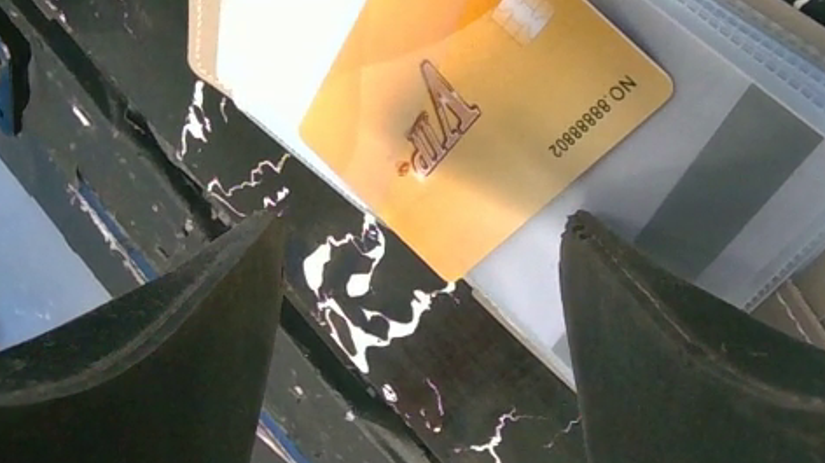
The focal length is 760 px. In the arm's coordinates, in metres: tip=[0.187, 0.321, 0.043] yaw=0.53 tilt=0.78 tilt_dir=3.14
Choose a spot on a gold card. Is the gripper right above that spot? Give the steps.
Gold card: at (486, 88)
Where the gripper would land: (473, 185)
Offset right in the picture ≈ 0.004 m
Offset up in the picture ≈ 0.026 m
Picture right, in the arm's axes = (cos(yaw), sin(yaw)) = (cos(0.53), sin(0.53)) = (0.863, 0.506)
Picture up, in the arm's axes = (-sin(yaw), cos(yaw)) = (-0.506, 0.863)
Move = offset right × picture right + offset up × picture up = 0.004 × (0.863, 0.506) + 0.026 × (-0.506, 0.863) = (-0.010, 0.024) m
Goal = tip + move = (0.187, 0.321) + (-0.010, 0.024) = (0.177, 0.345) m
Length of the move = √((-0.010)² + 0.024²) = 0.026 m
Lined up (within 0.02 m)? 0.026 ≥ 0.02, so no
